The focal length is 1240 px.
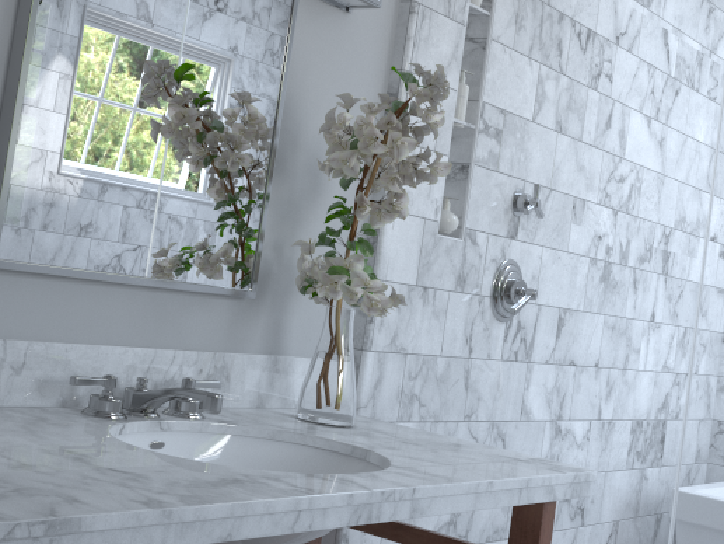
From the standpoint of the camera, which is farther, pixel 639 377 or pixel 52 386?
pixel 639 377

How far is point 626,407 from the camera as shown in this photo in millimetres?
6010

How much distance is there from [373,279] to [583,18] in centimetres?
453

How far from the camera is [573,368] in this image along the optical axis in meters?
5.85

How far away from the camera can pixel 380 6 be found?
8.71 ft

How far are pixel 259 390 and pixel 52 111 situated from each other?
819 millimetres

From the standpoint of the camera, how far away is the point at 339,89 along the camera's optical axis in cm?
272

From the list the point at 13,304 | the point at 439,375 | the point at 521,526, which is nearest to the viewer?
the point at 13,304

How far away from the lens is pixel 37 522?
1.28 m

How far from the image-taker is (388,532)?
8.37 ft

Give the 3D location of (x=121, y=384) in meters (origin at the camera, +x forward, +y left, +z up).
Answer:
(2.23, 0.43, -0.20)

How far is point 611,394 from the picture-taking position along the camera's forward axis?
5.96 m

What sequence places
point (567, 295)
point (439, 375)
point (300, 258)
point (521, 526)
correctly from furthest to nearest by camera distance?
point (567, 295) > point (439, 375) > point (300, 258) > point (521, 526)

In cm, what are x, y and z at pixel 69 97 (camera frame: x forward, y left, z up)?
(203, 49, 29)

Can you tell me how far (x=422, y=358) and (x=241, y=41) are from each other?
132 inches

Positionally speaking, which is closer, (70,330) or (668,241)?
(70,330)

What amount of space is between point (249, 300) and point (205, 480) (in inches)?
36.0

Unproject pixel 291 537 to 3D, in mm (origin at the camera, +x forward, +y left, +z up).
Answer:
(1936, 109, -404)

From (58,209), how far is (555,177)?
4.37 meters

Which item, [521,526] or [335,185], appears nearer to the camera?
[521,526]

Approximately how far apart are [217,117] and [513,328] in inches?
141

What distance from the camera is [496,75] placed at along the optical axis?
20.7 ft

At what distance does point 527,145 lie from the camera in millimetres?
6174
